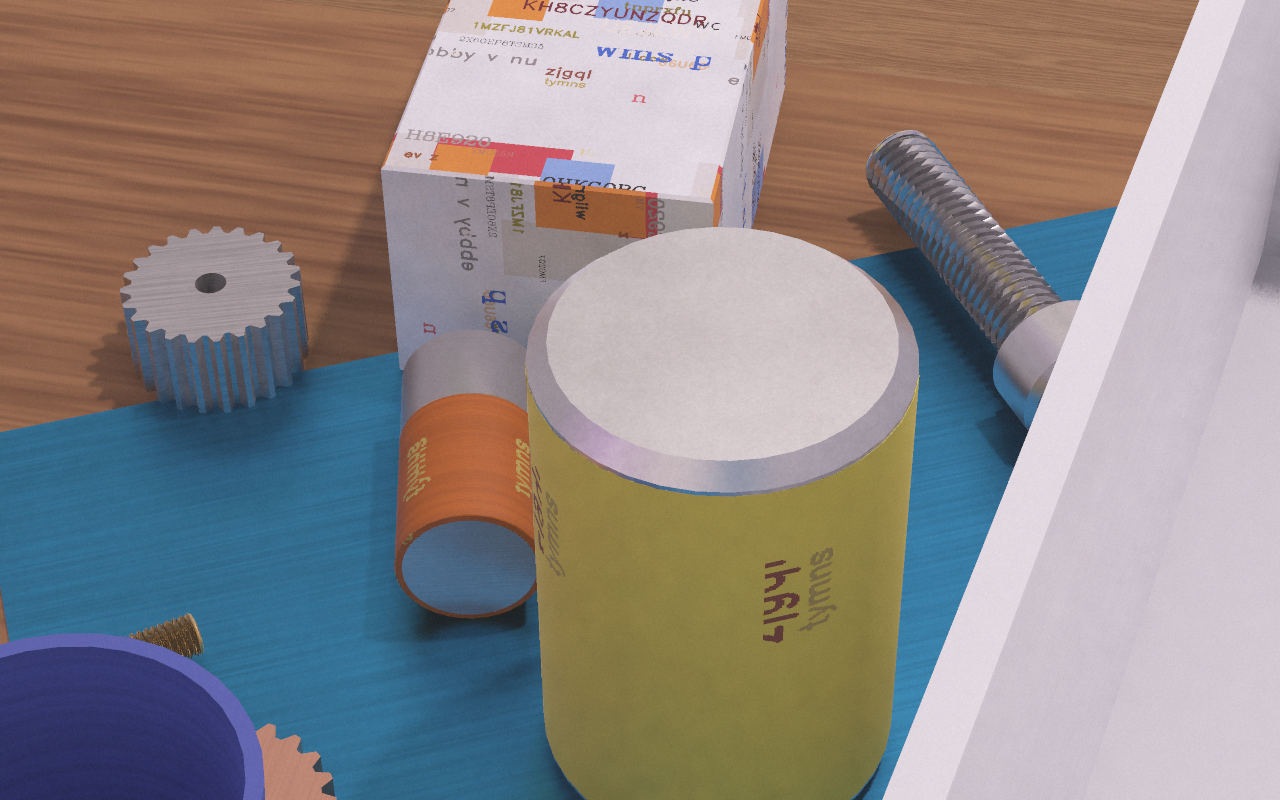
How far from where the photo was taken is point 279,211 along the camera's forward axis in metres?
0.709

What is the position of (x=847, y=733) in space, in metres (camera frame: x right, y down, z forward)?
(0.042, 0.067, 0.539)

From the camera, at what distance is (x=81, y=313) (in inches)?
26.75

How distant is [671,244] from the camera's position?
0.523 meters

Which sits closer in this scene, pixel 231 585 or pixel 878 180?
pixel 231 585

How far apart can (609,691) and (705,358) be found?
0.072 meters

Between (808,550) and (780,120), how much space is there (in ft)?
0.867

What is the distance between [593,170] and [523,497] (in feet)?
0.263

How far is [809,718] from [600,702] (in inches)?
1.62

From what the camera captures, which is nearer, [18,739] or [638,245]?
[18,739]

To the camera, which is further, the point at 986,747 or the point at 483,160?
the point at 483,160

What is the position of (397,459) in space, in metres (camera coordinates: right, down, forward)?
(-0.058, 0.014, 0.638)

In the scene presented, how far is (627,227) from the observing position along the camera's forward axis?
24.30 inches

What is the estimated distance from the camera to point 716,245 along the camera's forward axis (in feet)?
1.716

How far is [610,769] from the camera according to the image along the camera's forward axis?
542 mm

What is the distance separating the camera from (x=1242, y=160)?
1.824 ft

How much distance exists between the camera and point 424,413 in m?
0.606
